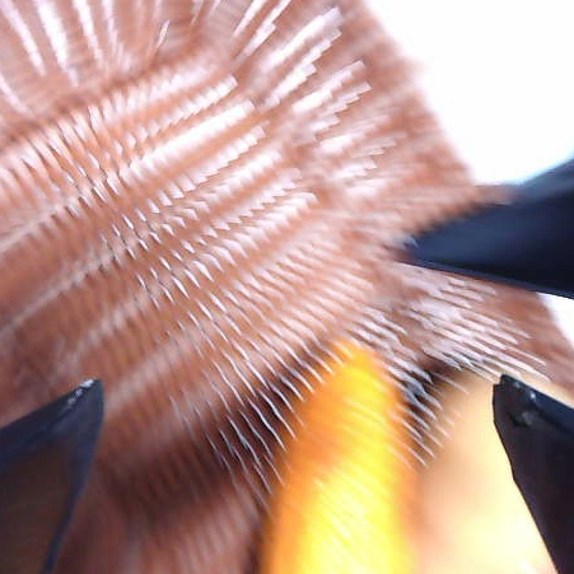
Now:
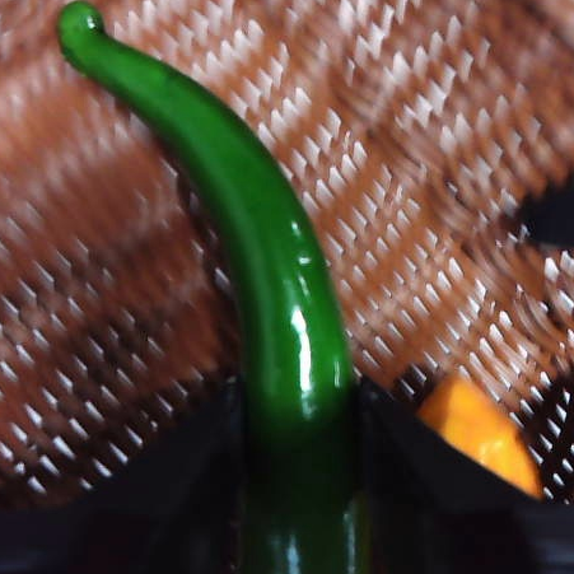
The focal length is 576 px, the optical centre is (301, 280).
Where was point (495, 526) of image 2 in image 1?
on the gripper
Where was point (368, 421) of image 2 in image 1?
on the gripper
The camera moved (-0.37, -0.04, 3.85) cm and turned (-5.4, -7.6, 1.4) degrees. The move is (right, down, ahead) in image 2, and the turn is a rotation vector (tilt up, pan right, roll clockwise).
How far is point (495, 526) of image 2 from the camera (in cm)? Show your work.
Same point in image 1: it moves with the camera, so can't triangulate
Estimated depth ≈ 6.1 cm
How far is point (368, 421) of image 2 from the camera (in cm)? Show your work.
Same point in image 1: it moves with the camera, so can't triangulate
Estimated depth ≈ 11.0 cm
